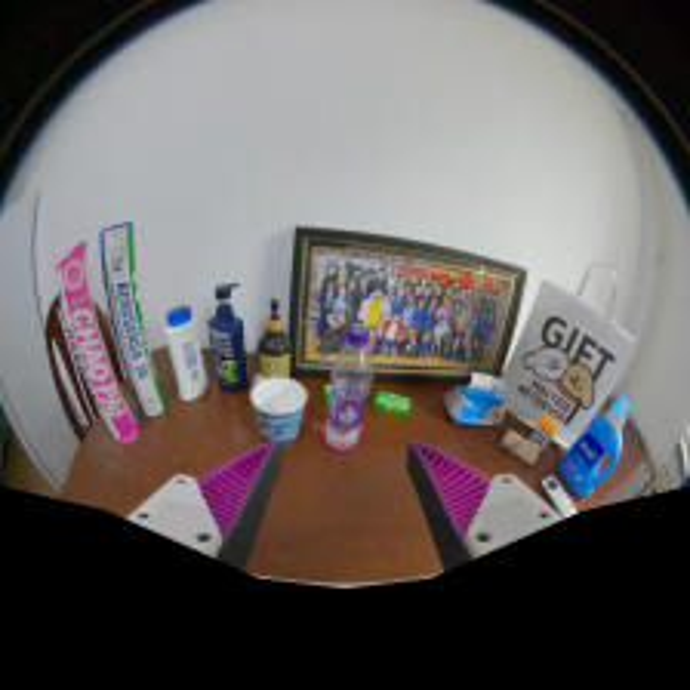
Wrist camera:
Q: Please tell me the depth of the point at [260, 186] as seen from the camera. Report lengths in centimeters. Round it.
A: 51 centimeters
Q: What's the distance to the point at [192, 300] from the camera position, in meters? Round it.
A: 0.62 meters
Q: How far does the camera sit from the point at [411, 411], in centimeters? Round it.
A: 59 centimeters
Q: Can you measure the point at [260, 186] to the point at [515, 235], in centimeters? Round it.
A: 68 centimeters
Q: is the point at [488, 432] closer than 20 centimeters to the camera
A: No
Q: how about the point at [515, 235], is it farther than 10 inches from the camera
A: Yes
